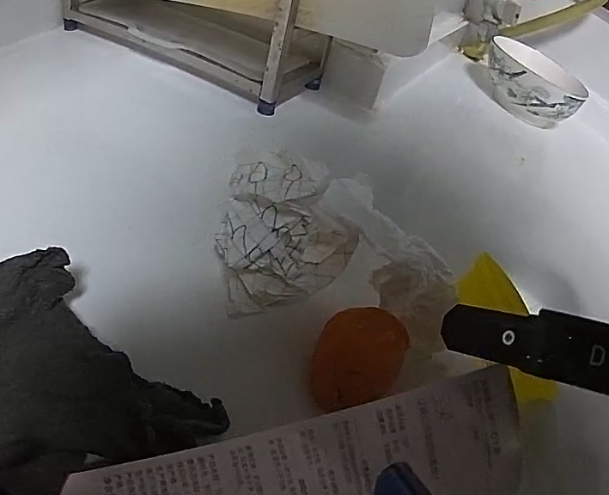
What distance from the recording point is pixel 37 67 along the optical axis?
35.2 cm

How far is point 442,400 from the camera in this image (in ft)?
0.619

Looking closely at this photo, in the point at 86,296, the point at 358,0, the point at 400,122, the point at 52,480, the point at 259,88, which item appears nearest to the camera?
the point at 52,480

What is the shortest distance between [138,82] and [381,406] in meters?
0.293

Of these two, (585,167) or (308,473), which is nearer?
(308,473)

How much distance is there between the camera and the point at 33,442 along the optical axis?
0.465 ft

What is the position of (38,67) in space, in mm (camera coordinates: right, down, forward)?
(-195, -146, 352)

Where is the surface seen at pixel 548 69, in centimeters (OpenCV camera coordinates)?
(28.9, -20.7, 53.7)

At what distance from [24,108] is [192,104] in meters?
0.116

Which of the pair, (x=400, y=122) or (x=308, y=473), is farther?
(x=400, y=122)

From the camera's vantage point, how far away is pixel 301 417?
20.5 centimetres

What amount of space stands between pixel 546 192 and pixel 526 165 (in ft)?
0.120

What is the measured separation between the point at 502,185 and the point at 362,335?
0.818 feet

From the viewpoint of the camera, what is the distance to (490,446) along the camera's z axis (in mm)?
187

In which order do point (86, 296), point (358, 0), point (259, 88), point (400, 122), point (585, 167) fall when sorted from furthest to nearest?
point (585, 167), point (400, 122), point (259, 88), point (358, 0), point (86, 296)

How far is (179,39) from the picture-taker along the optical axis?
37.8 cm

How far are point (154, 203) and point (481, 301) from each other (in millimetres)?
171

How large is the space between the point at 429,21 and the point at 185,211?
18.8 centimetres

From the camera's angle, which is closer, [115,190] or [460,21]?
[115,190]

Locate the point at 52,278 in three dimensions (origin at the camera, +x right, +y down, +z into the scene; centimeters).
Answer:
(-9.6, 1.0, 18.5)

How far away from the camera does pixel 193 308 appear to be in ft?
0.750

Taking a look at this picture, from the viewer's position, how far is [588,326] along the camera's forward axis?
0.483 feet

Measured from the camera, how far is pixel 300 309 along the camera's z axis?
0.246 m
